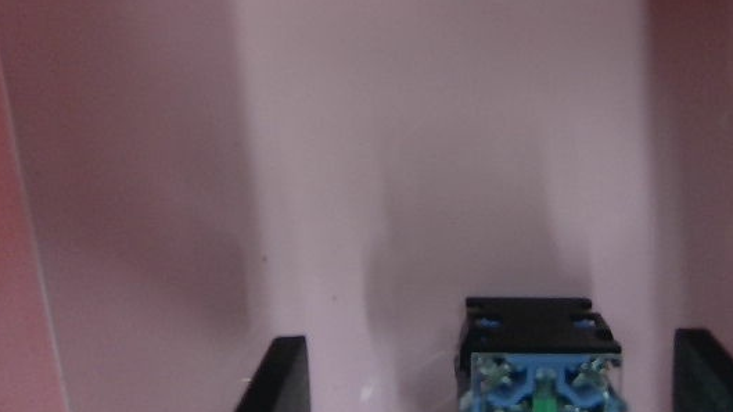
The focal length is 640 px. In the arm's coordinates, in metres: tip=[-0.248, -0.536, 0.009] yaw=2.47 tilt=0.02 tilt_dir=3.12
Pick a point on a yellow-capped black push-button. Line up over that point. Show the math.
Yellow-capped black push-button: pixel (542, 382)
Spot straight below the gripper: (487, 350)
Error right in the picture: about 0.010 m
Error up in the picture: about 0.003 m
Picture right, in the arm's axes = (cos(yaw), sin(yaw)) = (cos(2.47), sin(2.47)) = (-0.783, 0.622)
Picture up, in the arm's axes = (-sin(yaw), cos(yaw)) = (-0.622, -0.783)
Move = error right * picture right + error up * picture up = 0.010 * (-0.783, 0.622) + 0.003 * (-0.622, -0.783) = (-0.010, 0.004) m
Goal = tip + move = (-0.248, -0.536) + (-0.010, 0.004) = (-0.258, -0.532) m
Distance to move = sqrt((-0.010)^2 + 0.004^2) = 0.011 m
Lined up already (within 0.02 m)? 0.011 < 0.02, so yes
